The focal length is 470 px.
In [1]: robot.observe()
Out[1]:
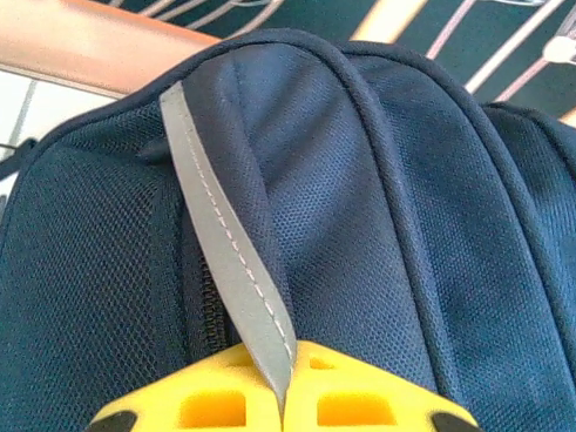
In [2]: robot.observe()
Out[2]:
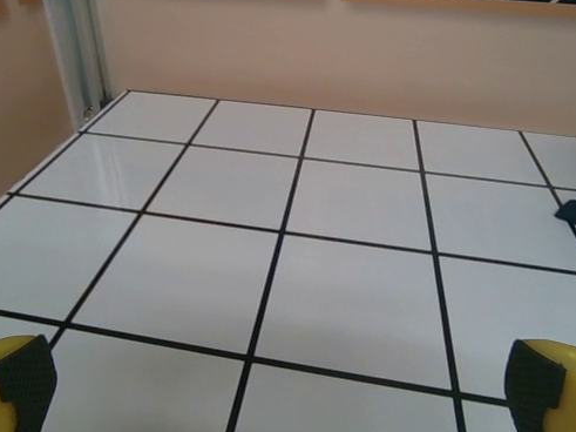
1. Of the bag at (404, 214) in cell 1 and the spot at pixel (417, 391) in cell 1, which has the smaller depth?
the spot at pixel (417, 391) in cell 1
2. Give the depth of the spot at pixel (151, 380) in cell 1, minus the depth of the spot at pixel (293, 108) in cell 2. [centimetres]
-37.2 cm
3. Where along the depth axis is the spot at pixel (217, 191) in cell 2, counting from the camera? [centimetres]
34.6 cm
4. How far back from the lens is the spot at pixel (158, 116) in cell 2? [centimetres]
44.3 cm
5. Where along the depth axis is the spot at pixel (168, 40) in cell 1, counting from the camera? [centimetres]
51.5 cm
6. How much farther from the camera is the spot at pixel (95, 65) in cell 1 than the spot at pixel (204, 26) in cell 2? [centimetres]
8.1 cm
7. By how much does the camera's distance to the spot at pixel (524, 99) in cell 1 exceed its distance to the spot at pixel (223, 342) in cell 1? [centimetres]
52.7 cm
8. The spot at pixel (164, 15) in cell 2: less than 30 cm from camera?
nope
